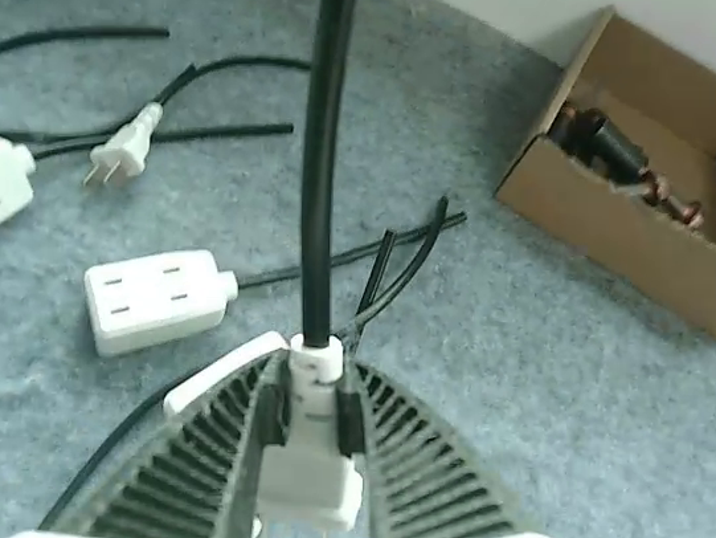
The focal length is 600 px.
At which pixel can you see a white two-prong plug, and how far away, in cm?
(307, 481), 12.2 cm

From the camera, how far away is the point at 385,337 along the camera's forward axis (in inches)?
10.62

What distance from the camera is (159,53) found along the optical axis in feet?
1.043

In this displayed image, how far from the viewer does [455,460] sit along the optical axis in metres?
0.088

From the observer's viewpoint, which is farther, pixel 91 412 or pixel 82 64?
pixel 82 64

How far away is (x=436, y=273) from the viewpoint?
296mm

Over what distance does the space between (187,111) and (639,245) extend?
0.242m

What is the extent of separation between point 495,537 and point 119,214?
230 millimetres

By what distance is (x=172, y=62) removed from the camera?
317mm

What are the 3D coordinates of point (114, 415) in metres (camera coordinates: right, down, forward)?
(-0.089, 0.053, 0.219)

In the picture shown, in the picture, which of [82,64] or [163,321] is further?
[82,64]

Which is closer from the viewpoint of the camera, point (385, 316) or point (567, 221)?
point (385, 316)

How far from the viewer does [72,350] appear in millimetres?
227

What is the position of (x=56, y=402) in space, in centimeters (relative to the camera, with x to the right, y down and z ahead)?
(-10.9, 4.8, 21.6)

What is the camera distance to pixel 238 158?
11.70 inches

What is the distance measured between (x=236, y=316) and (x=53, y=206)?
91mm

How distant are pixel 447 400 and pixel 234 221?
4.95 inches

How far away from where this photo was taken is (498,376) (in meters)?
0.276
